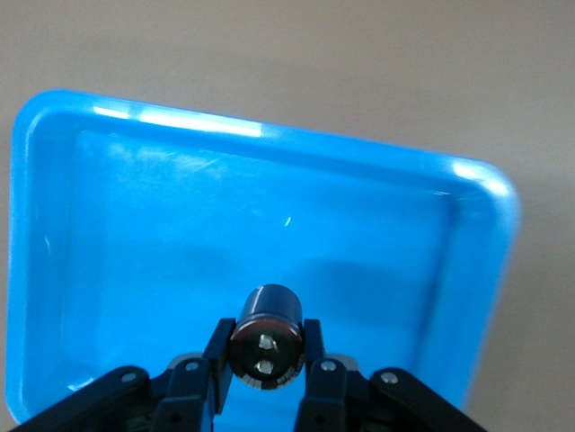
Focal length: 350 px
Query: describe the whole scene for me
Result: A shallow blue plastic tray with rounded corners sits on a plain beige-grey surface, with bright reflections along its rim. In front of it, two black gripper fingers hold a dark cylinder with two silvery contacts on its end. Nothing else is visible in the tray.
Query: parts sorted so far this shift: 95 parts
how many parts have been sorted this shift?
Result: 95 parts
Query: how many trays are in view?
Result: One tray
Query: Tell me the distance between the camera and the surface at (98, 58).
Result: 24.7 cm
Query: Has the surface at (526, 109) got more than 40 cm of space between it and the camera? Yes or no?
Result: no
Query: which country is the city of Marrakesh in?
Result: Morocco
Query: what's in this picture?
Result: A black gripper is holding a small dark cylindrical part with two shiny metal contacts over a blue tray.
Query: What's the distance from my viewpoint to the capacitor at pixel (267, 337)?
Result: 14.1 cm
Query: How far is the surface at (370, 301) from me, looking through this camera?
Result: 26.4 cm
